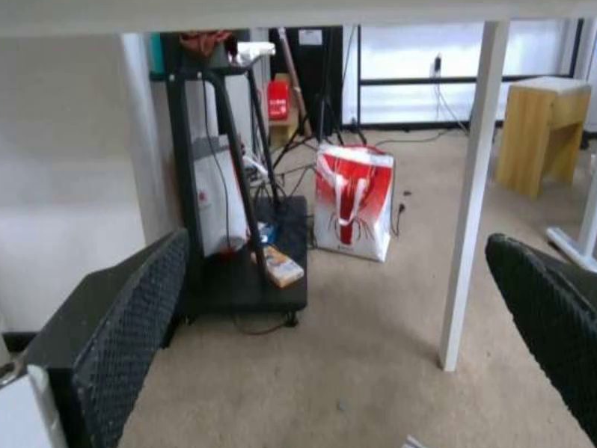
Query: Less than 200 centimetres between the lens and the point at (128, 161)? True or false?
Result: true
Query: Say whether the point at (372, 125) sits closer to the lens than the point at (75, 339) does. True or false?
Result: false
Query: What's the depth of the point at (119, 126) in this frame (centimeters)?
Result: ~83.8 centimetres
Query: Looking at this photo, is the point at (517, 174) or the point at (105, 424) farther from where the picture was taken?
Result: the point at (517, 174)
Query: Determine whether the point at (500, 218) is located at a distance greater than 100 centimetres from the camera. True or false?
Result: true
